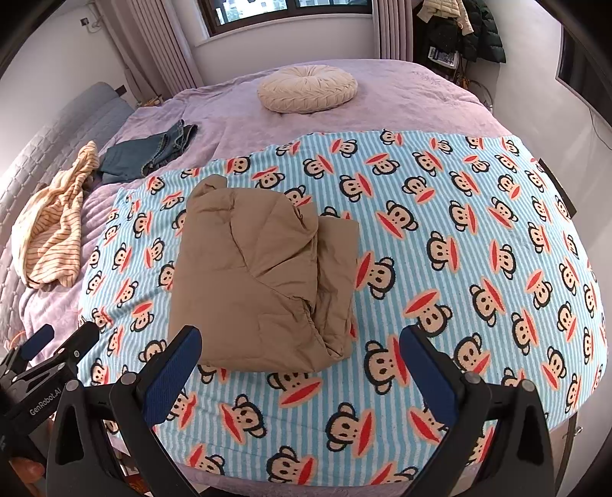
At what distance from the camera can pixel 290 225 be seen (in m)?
0.332

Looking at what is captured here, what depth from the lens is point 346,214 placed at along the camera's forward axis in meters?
0.457

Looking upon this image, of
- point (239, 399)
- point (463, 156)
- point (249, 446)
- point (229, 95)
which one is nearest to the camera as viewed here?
point (249, 446)

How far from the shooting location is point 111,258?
510mm

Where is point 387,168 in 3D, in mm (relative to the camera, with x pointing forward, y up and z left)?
(503, 220, -209)

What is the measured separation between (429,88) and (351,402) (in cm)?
115.3

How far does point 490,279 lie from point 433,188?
24.2 cm

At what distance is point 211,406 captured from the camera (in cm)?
31.1

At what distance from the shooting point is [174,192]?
23.46 inches

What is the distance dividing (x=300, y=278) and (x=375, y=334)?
0.150 metres

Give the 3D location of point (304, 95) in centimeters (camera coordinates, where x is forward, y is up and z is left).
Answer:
(62.7, 53.9, -1.5)

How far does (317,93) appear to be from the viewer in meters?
0.624

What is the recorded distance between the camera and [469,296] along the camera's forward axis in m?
0.330

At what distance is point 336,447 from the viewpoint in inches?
9.64

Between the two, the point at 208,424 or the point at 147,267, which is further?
the point at 147,267

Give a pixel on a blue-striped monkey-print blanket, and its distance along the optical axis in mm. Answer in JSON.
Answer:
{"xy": [459, 237], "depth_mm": 390}

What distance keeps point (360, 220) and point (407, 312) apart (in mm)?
202

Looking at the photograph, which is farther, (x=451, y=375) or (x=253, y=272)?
(x=253, y=272)
